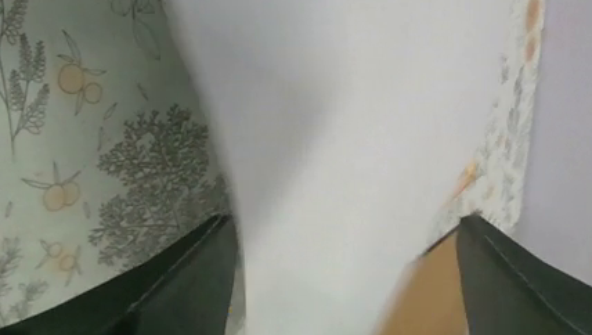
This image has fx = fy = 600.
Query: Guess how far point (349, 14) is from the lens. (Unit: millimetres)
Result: 355 millimetres
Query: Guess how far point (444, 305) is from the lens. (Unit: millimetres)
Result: 601 millimetres
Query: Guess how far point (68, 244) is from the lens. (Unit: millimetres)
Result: 256 millimetres
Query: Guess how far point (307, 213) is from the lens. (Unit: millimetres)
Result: 377 millimetres
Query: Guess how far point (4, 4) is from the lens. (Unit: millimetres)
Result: 210 millimetres
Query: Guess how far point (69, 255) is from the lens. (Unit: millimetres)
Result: 258 millimetres
